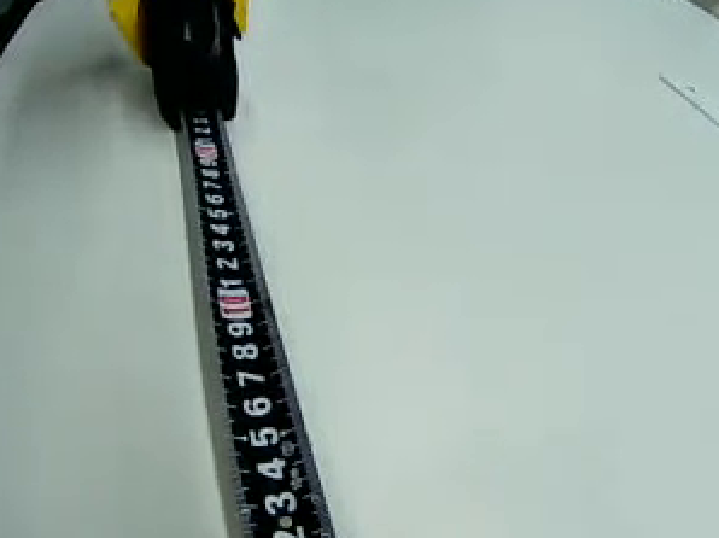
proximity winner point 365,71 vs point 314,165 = Point 314,165
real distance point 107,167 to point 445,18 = 32.5 cm
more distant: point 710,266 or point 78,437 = Point 710,266
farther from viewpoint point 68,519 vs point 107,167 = Point 107,167
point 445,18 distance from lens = 41.9 cm
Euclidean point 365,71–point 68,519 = 30.1 cm
